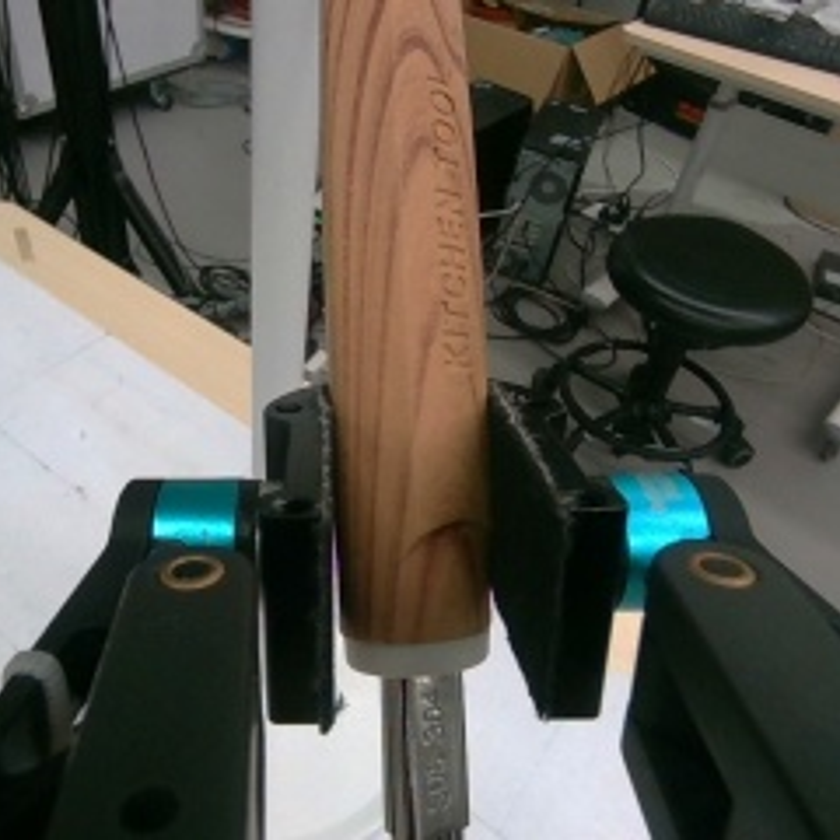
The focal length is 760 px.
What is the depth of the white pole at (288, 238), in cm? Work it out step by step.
Physical size ≈ 1.8 cm
Edge pixels: (250, 238), (309, 238)
Size in pixels = 309 - 250 = 59 px
Depth = focal length · physical size / size in pixels = 760 · 1.8 / 59 = 23.2 cm
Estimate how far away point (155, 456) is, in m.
0.572
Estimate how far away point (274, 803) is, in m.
0.391
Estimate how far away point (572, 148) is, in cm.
169.8
